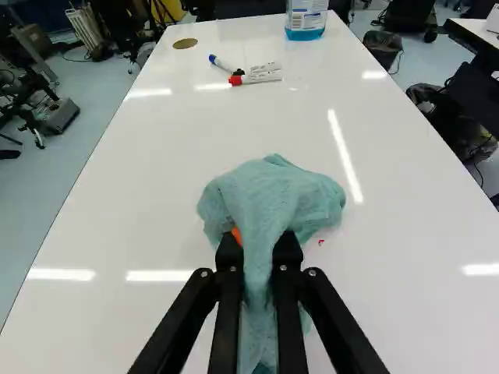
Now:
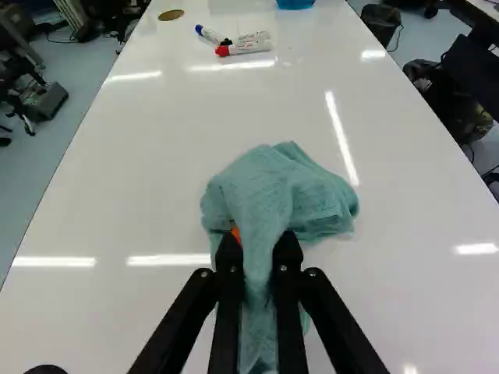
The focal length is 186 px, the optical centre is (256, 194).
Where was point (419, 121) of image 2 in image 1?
[433, 154]
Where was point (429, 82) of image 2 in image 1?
[433, 106]
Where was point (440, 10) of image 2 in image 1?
[439, 35]
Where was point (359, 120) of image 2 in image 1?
[372, 151]
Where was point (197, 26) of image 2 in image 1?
[211, 56]
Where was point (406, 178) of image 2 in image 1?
[425, 214]
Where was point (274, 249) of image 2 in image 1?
moved
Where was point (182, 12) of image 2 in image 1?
[196, 41]
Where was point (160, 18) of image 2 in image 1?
[175, 46]
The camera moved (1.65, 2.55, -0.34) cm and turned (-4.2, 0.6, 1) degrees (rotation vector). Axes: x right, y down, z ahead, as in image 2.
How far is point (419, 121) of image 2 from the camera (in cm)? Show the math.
Same point in image 1: (433, 154)
Lens distortion: small
With the camera's turn undone = (433, 154) rotated by (4.2, -0.6, -1) degrees = (432, 137)
Disparity in y = 137 - 121 = 16 px
Pixels from centre = 137 - 194 = -57 px
Depth = (focal length · move down - pixels from centre · move ahead) / disparity = (186 · 2.55 - (-57) · (-0.34)) / 16 = (474.3 - 19.38) / 16 = 454.92 / 16 = 28.4 cm
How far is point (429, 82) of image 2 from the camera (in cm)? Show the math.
Same point in image 1: (433, 106)
Lens distortion: too large to triangulate
Depth ≈ 89.0 cm
